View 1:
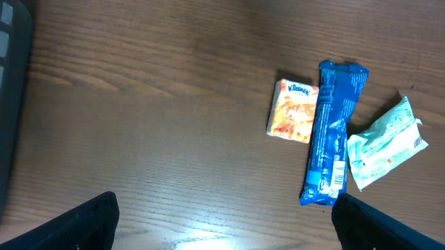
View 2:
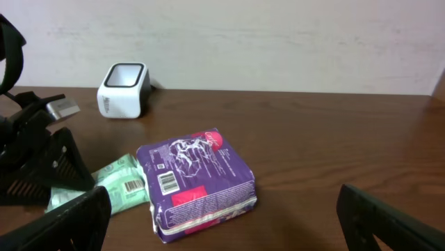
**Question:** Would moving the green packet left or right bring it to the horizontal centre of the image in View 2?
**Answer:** right

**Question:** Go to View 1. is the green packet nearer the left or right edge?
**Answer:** right

